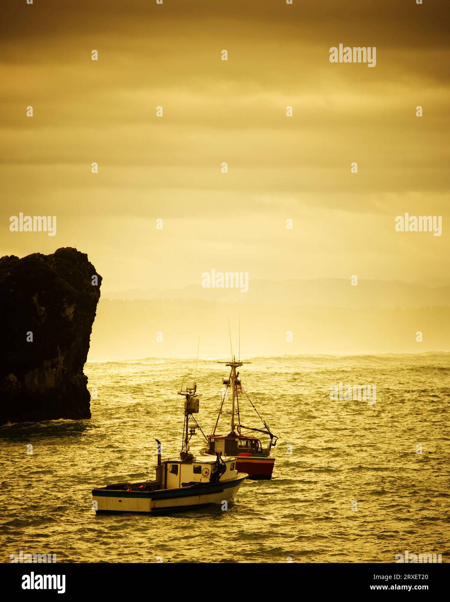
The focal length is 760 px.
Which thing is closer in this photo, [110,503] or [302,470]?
[110,503]

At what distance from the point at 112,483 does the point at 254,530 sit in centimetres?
1549

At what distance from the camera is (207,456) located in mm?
53250

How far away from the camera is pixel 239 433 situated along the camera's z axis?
217 ft

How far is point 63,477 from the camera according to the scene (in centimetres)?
6288

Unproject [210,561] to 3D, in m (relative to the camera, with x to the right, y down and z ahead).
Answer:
(-0.77, 14.15, 41.16)

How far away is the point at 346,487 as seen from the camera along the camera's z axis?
202 feet

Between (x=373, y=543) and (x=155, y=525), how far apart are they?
13392 millimetres

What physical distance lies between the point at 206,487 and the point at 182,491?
1.89 metres

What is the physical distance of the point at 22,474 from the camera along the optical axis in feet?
209

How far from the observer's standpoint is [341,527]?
1917 inches

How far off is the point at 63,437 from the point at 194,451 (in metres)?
16.0

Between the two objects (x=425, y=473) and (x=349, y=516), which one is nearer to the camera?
(x=349, y=516)

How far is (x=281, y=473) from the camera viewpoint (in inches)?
2618

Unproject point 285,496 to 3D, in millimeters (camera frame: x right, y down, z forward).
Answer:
(4620, 14847, 57438)

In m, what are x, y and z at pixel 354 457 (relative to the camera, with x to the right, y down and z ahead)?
(13.04, 15.70, 76.06)

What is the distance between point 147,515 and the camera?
49.0 m

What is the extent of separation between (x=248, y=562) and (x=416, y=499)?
2112cm

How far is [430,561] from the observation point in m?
41.4

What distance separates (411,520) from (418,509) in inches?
150
